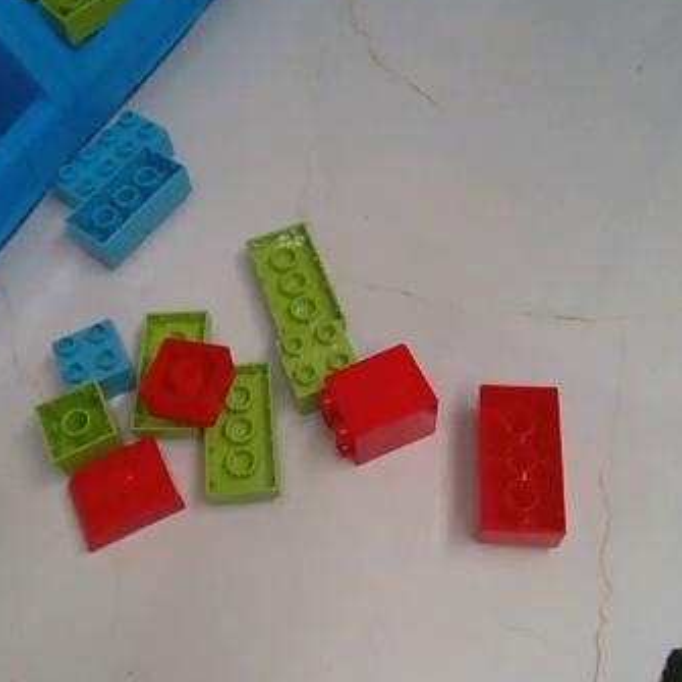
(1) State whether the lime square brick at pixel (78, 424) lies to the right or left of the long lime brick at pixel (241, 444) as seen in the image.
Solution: left
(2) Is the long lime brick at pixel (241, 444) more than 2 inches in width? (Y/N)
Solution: N
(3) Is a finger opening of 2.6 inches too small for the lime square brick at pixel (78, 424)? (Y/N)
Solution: N
